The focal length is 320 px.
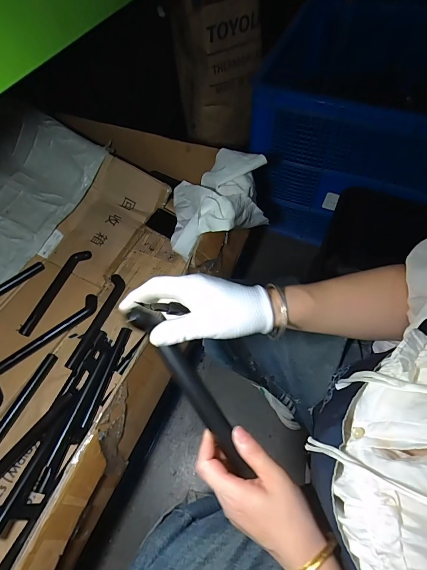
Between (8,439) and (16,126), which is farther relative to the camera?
(16,126)

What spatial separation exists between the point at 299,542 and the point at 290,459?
53.9 centimetres

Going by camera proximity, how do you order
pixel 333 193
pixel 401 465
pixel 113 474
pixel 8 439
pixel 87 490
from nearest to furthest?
pixel 401 465, pixel 87 490, pixel 113 474, pixel 8 439, pixel 333 193

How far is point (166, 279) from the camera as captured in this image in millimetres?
326

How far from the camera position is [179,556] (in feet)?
1.288

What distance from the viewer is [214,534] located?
1.391ft

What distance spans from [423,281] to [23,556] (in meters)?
0.589

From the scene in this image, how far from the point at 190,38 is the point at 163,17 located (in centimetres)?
12.7

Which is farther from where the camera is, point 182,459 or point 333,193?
point 333,193

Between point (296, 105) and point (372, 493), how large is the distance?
73.8 centimetres

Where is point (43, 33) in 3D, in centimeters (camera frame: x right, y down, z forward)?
(-50.5, -74.3, 93.9)

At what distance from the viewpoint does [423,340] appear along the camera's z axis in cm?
25.7

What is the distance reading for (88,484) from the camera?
0.498 metres

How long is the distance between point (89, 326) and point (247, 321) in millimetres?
536

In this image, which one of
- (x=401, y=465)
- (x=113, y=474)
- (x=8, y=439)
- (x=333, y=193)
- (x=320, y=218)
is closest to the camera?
(x=401, y=465)

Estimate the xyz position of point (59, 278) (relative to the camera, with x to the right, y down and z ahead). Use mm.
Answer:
(-374, -17, 769)

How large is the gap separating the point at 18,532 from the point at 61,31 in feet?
3.988

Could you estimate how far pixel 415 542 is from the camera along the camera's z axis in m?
0.183

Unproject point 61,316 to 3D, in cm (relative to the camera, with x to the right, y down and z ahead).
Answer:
(-35.2, 7.3, 73.3)

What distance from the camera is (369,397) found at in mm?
276

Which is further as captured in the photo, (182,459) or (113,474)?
(182,459)

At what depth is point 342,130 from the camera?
0.724 meters

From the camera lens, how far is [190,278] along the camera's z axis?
32.3cm
